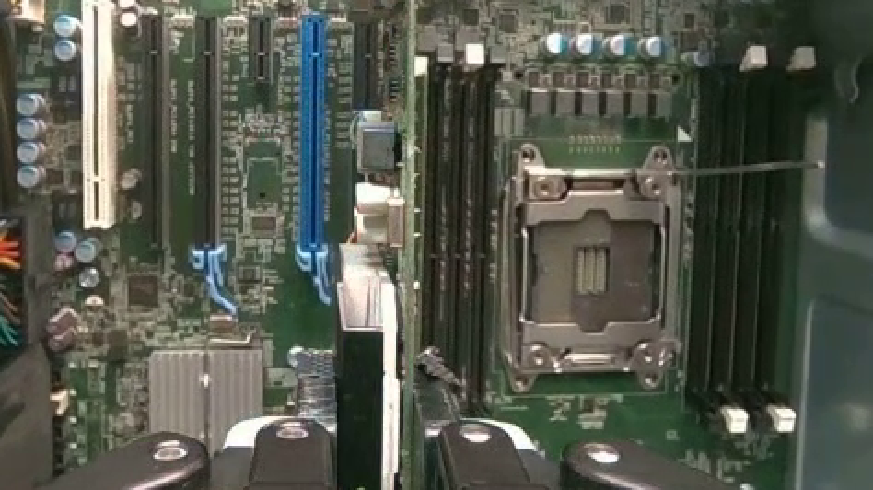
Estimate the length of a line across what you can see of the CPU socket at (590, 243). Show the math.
Actual span: about 8.3 cm
Edges: (590, 170), (590, 371)
Span in pixels = 371 - 170 = 201 px
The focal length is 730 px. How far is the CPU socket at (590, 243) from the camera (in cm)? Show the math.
Distance = focal length * actual span / span in pixels = 730 * 8.3 / 201 = 30.1 cm
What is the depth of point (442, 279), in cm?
29.2
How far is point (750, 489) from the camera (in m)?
0.31
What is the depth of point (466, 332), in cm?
29.4
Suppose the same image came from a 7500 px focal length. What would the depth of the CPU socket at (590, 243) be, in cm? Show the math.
Distance = focal length * actual span / span in pixels = 7500 * 8.3 / 201 = 309.7 cm
